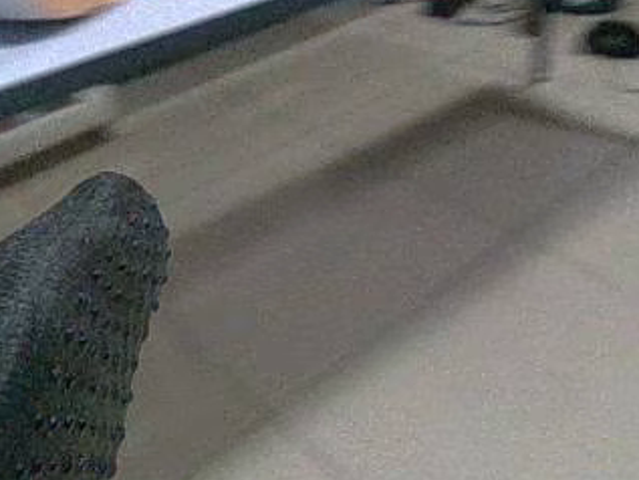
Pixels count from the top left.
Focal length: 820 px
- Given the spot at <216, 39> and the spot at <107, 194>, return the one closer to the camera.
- The spot at <107, 194>.
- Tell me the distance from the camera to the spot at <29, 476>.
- 7.0 cm.
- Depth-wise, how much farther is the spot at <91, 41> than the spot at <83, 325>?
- 39.9 cm.
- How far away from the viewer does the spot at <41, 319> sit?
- 7.2 cm.
